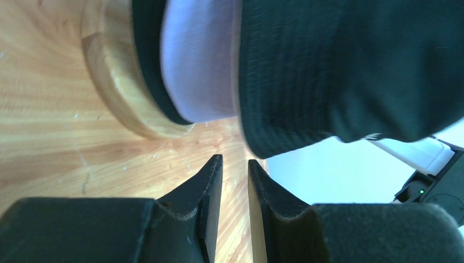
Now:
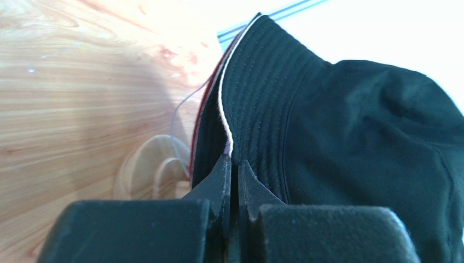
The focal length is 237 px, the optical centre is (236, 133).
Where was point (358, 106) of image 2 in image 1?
out of view
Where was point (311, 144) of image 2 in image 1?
out of view
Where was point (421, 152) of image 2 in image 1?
out of view
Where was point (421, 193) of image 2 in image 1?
out of view
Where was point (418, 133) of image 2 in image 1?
out of view
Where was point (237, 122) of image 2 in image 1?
moved
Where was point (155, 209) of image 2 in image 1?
on the gripper
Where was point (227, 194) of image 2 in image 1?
on the gripper
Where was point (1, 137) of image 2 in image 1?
out of view
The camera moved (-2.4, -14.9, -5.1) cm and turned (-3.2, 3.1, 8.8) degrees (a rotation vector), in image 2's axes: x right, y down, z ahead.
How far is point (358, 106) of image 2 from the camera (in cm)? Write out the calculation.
In image 1: out of view, so can't triangulate
Estimated depth ≈ 21.8 cm
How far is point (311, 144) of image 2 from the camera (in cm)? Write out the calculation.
In image 1: out of view, so can't triangulate
Estimated depth ≈ 20.6 cm
